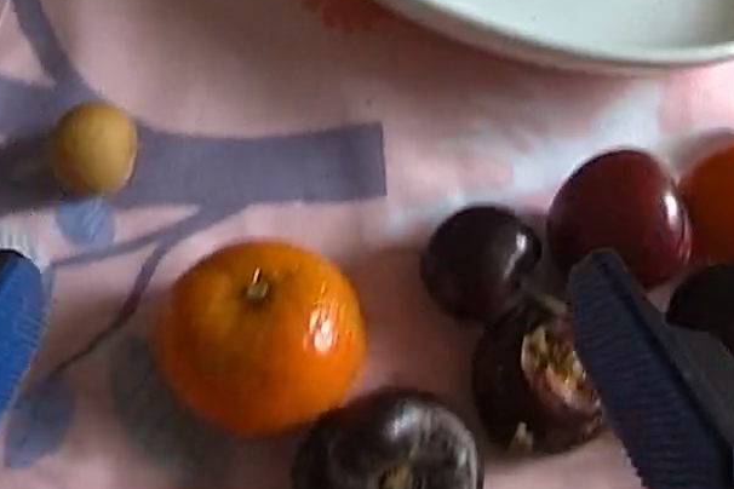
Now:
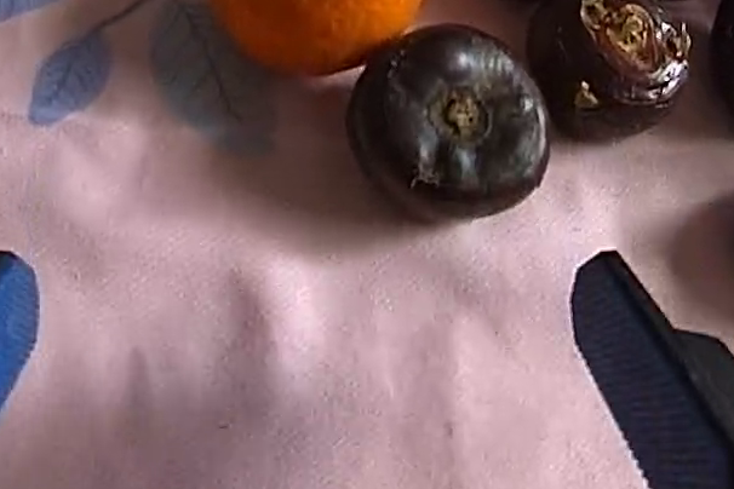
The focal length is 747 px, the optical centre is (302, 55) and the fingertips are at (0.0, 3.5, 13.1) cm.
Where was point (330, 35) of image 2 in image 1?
[270, 416]
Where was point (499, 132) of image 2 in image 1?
out of view
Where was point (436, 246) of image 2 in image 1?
out of view
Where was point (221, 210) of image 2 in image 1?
out of view
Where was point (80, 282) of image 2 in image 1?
out of view
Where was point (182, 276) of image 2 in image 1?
out of view
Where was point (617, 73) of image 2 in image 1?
[552, 416]
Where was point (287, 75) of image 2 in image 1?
[236, 434]
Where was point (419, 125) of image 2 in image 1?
out of view
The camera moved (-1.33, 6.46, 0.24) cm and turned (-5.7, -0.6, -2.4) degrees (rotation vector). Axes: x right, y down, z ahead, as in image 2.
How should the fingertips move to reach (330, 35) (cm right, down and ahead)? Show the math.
Same point in image 1: (270, 416)
Lens distortion: too large to triangulate
Depth ~ 14.7 cm
Right of the camera = (x - centre x) * depth / focal length = (330 - 302) * 14.7 / 747 = 0.6 cm
Down from the camera = (y - centre y) * depth / focal length = (35 - 55) * 14.7 / 747 = -0.4 cm
From the fingertips = (right, down, depth) - fingertips = (0.6, -0.4, 14.7) - (0.0, 3.5, 13.1) = (0.6, -3.9, 1.6) cm
Between the fingers? no
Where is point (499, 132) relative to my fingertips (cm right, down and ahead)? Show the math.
Same point in image 1: out of view, so can't triangulate
Depth ~ 14.2 cm
Right of the camera ~ 3.9 cm
Down from the camera ~ 1.5 cm
From the fingertips = (right, down, depth) - fingertips = (3.9, 1.5, 14.2) - (0.0, 3.5, 13.1) = (3.9, -2.0, 1.1) cm
Between the fingers? no
